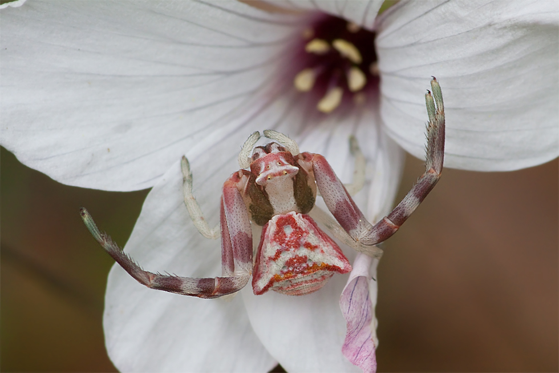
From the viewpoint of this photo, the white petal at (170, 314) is 0.05 m away.
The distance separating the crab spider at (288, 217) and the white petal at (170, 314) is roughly 0.01 m.
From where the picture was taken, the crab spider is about 0.05 m away.
